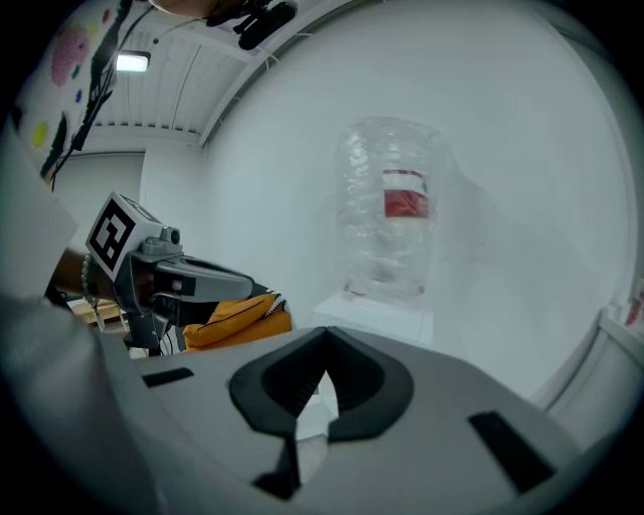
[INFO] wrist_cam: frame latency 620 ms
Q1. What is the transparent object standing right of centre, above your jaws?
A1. A large plastic bottle

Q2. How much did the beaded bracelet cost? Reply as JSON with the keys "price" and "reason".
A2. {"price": null, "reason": "The photo doesn't show what the bracelet cost."}

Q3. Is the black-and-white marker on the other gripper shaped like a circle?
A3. No, the marker on the other gripper is square.

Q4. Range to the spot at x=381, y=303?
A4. 36.7 cm

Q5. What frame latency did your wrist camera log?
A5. The wrist camera logged a frame latency of 620 ms.

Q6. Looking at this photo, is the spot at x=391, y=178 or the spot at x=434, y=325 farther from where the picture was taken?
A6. the spot at x=434, y=325

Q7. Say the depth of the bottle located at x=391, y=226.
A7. 29.2 cm

